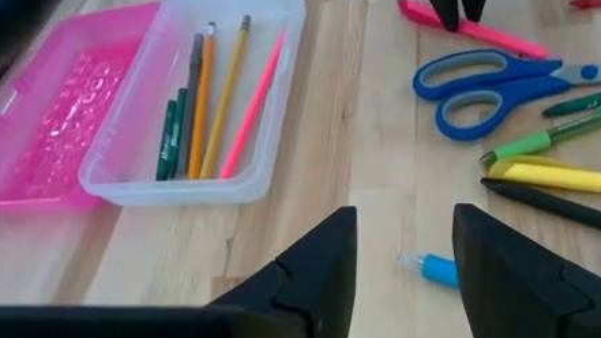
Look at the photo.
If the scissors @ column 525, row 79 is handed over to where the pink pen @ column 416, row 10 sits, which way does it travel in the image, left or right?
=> left
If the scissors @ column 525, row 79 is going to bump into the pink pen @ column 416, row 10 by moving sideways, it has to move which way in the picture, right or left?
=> left
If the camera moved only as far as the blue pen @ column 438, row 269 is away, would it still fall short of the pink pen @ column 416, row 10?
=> yes
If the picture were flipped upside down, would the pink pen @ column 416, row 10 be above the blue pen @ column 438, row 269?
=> no
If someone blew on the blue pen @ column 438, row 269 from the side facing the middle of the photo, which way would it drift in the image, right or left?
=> right
